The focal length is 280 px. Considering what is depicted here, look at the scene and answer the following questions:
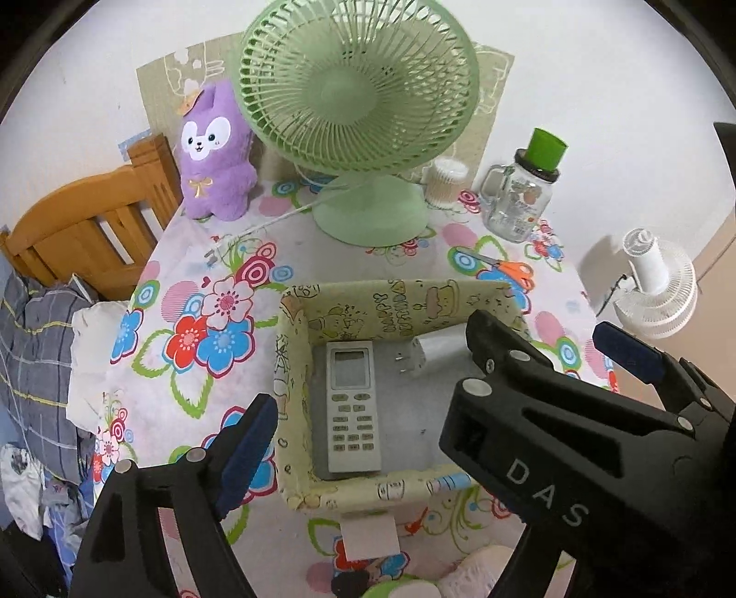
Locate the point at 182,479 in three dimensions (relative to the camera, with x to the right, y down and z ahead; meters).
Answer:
(-0.056, 0.047, 0.060)

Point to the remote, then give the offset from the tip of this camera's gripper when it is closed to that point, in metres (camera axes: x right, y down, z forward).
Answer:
(352, 405), offset (-0.016, 0.038, 0.107)

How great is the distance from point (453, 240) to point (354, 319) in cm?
23.3

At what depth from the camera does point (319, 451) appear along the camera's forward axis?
0.722 feet

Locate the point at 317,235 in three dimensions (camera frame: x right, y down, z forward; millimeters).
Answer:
(-75, -120, 376)

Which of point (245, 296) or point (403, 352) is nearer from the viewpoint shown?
point (403, 352)

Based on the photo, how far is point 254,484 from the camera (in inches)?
8.49

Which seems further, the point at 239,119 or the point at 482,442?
the point at 239,119

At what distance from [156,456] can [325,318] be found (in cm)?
24.1

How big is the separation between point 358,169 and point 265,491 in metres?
0.327

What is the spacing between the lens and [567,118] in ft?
1.030

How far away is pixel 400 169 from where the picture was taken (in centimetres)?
25.9

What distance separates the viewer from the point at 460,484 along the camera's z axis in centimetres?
14.5

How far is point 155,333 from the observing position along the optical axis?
0.279 metres

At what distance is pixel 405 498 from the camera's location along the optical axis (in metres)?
0.140

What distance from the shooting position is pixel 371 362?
0.260m

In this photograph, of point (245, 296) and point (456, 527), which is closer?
point (456, 527)

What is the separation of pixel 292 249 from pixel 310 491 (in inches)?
11.82
